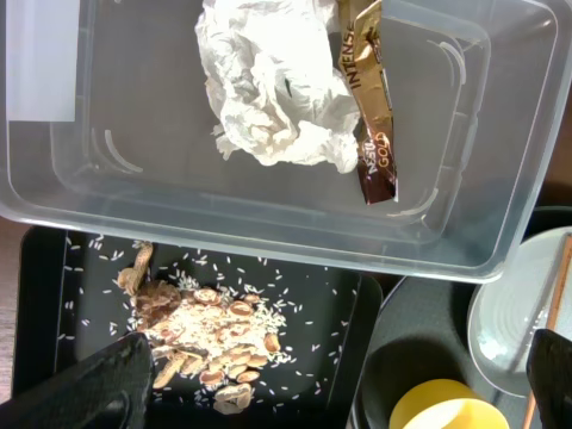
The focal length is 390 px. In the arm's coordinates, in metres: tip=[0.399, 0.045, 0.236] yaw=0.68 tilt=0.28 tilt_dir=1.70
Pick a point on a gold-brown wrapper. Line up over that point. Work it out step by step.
Gold-brown wrapper: pixel (364, 107)
Spot straight below the gripper: (301, 193)
Offset right in the image ≈ 0.046 m
Offset up in the image ≈ 0.070 m
Image right, in the arm's axes = (cos(yaw), sin(yaw)) = (cos(0.68), sin(0.68)) = (0.778, 0.629)
Image up, in the arm's axes = (-sin(yaw), cos(yaw)) = (-0.629, 0.778)
Move = offset right * image right + offset up * image up = 0.046 * (0.778, 0.629) + 0.070 * (-0.629, 0.778) = (-0.008, 0.083) m
Target = tip + move = (0.399, 0.045) + (-0.008, 0.083) = (0.391, 0.128) m
Length of the move = sqrt((-0.008)^2 + 0.083^2) = 0.083 m
Already lined up (within 0.02 m)? 0.083 >= 0.02, so no
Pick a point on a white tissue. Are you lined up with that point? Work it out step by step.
White tissue: pixel (278, 82)
Spot straight below the gripper: (301, 193)
Offset right in the image ≈ -0.016 m
Offset up in the image ≈ 0.086 m
Image right, in the arm's axes = (cos(yaw), sin(yaw)) = (cos(0.68), sin(0.68)) = (0.778, 0.629)
Image up, in the arm's axes = (-sin(yaw), cos(yaw)) = (-0.629, 0.778)
Move = offset right * image right + offset up * image up = -0.016 * (0.778, 0.629) + 0.086 * (-0.629, 0.778) = (-0.067, 0.057) m
Target = tip + move = (0.399, 0.045) + (-0.067, 0.057) = (0.332, 0.102) m
Length of the move = sqrt((-0.067)^2 + 0.057^2) = 0.088 m
Lined up (within 0.02 m)? 0.088 >= 0.02, so no
